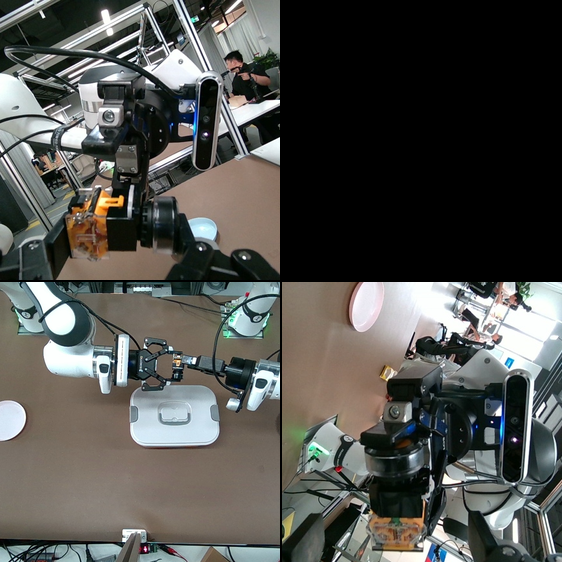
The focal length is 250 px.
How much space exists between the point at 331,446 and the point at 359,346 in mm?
400

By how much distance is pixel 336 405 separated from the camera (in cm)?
101.1

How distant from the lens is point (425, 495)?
24.6 centimetres

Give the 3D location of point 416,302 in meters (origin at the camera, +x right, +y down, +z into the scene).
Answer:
(-0.027, -0.615, 1.289)

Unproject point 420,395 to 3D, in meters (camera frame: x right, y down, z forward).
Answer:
(-0.002, -0.026, 0.244)

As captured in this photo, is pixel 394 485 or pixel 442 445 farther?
pixel 442 445

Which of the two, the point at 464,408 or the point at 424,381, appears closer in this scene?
the point at 424,381

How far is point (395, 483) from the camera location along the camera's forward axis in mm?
241

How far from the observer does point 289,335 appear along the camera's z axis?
605 mm

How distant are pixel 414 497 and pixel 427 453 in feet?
0.15

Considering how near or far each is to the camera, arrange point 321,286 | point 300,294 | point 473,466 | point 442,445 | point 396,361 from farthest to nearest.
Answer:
1. point 396,361
2. point 321,286
3. point 300,294
4. point 473,466
5. point 442,445

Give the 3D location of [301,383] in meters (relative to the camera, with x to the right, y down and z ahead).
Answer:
(-0.363, -0.115, 0.740)

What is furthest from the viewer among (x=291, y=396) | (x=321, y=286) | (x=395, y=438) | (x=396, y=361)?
(x=396, y=361)

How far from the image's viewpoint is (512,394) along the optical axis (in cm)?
24.8

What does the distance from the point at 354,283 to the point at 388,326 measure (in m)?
0.37

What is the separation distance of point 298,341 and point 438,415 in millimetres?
550

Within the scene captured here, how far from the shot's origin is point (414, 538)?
255mm

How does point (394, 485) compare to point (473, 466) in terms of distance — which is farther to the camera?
point (473, 466)

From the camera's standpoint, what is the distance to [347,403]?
1.10m

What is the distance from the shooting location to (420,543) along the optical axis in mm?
264

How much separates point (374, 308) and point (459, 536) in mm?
811

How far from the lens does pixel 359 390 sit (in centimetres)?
114.6

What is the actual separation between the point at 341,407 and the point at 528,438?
93.4cm
